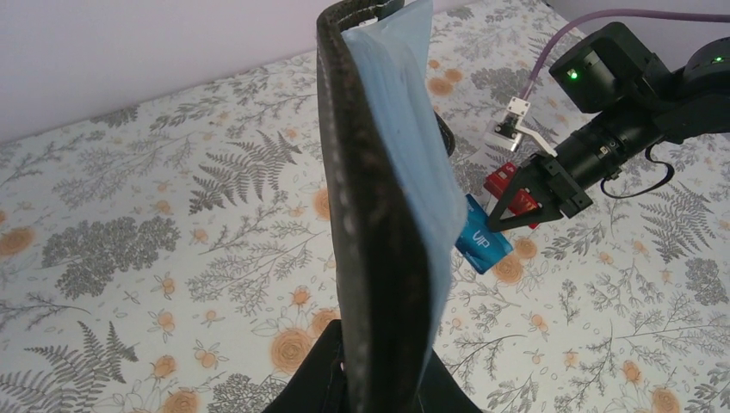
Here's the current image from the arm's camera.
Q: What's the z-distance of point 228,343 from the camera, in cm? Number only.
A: 35.8
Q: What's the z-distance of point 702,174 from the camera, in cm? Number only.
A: 56.2
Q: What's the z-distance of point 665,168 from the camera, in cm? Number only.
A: 55.9
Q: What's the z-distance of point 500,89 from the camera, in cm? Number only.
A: 60.6
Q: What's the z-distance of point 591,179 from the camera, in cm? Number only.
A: 38.3
